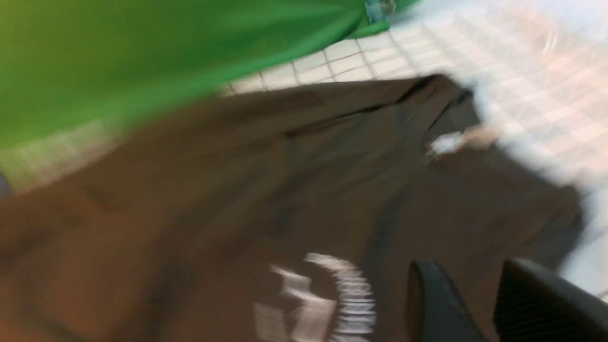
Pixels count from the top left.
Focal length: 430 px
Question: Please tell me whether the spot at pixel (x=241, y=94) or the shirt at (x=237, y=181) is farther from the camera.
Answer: The spot at pixel (x=241, y=94) is the farther one.

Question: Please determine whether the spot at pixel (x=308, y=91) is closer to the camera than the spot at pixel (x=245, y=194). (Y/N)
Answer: N

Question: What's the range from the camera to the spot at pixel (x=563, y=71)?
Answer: It's 17.7 in away.

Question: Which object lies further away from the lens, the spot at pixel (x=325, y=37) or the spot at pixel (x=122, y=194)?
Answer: The spot at pixel (x=325, y=37) is the more distant one.

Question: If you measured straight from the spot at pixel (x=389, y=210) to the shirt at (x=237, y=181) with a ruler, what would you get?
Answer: They're about 6.4 in apart.

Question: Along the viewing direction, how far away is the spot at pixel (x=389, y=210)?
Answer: Depth: 13.7 in.

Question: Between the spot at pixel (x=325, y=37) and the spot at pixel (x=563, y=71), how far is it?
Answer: Roughly 12.4 in in a straight line.

